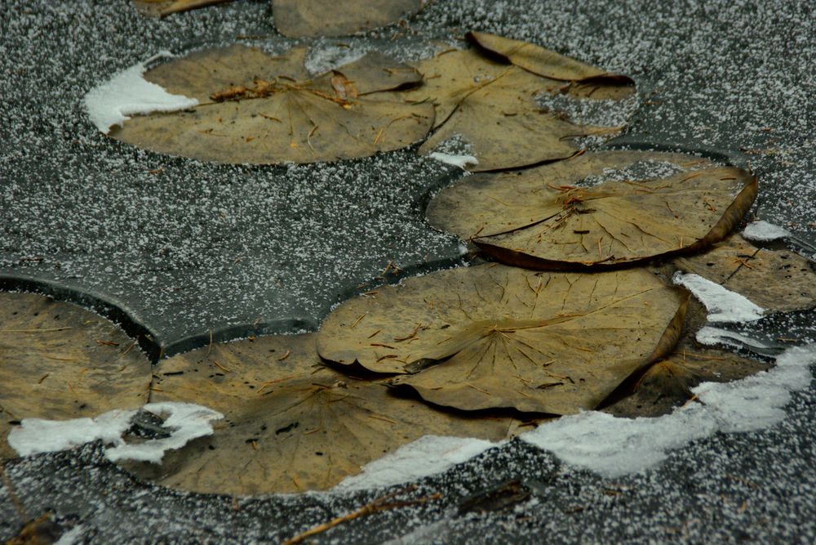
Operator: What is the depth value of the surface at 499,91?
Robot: 992 mm
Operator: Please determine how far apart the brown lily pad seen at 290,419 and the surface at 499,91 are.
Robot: 405 mm
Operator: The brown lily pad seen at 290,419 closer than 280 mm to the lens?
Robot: no
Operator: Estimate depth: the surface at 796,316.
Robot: 757 mm
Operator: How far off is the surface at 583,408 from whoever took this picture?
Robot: 686 mm
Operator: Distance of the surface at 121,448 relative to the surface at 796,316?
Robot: 399 mm
